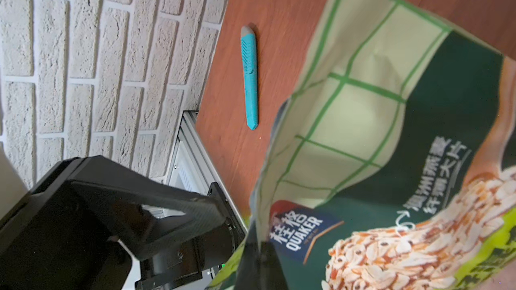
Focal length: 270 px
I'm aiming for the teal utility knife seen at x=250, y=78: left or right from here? Left.
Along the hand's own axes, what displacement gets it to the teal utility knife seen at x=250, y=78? 23 mm left, then 66 mm down, then 340 mm forward.
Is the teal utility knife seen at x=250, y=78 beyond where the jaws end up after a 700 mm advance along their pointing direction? Nope.
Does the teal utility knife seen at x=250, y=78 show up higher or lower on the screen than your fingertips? Higher.
